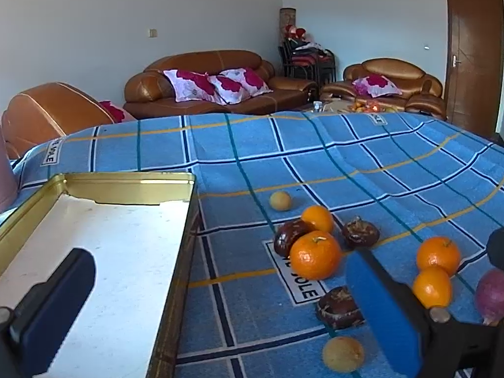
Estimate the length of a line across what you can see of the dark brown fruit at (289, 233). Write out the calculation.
Real size: about 3.8 cm
Opposite edges: (275, 250), (302, 220)
Size in the image = sqrt((302 - 275)^2 + (250 - 220)^2) = 40 px
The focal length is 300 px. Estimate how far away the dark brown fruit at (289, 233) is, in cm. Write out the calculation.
Distance = focal length * real size / size in the image = 300 * 3.8 / 40 = 28.5 cm
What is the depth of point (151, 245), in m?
0.302
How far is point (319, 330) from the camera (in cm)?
19.8
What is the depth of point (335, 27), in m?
3.887
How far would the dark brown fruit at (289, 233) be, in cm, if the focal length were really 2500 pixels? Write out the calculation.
Distance = focal length * real size / size in the image = 2500 * 3.8 / 40 = 237.5 cm
